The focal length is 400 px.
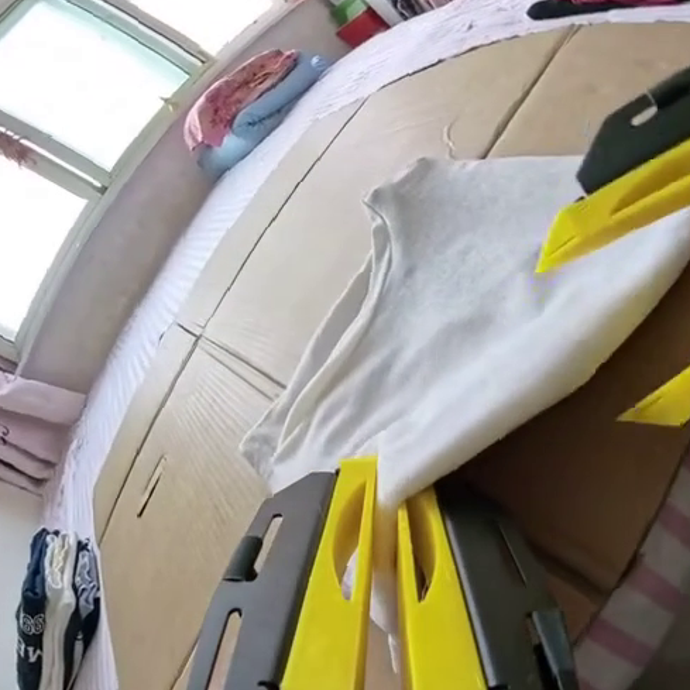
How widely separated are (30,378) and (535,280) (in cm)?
272.5

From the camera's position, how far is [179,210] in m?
2.354

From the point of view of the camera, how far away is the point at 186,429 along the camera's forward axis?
0.686 metres

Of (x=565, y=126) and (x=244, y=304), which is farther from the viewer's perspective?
(x=244, y=304)

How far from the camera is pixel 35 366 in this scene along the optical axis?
2066 millimetres

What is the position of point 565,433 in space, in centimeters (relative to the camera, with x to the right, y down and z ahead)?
(14.7, 5.2, 23.5)

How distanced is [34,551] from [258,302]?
0.922m

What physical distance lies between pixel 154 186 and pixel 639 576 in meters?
2.742

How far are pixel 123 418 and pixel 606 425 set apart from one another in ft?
4.097

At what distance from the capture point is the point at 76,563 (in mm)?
793

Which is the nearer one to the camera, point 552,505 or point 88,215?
point 552,505

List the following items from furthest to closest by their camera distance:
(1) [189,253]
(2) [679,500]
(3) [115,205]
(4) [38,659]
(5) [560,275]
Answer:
(3) [115,205] → (1) [189,253] → (4) [38,659] → (5) [560,275] → (2) [679,500]

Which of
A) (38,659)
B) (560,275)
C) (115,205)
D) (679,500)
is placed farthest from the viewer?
(115,205)

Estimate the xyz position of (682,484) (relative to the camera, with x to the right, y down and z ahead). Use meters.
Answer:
(0.221, 0.075, 0.190)

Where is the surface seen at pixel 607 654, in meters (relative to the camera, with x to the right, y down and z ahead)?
(0.167, 0.181, 0.160)

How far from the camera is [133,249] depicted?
2.275 m

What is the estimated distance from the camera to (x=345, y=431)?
1.110ft

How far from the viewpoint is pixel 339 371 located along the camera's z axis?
1.249 ft

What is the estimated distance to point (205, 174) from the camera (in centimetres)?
236.5

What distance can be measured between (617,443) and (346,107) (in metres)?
1.206

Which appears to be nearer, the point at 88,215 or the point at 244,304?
the point at 244,304

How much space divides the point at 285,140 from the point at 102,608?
5.467 feet

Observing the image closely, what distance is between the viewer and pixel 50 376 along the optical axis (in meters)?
2.105
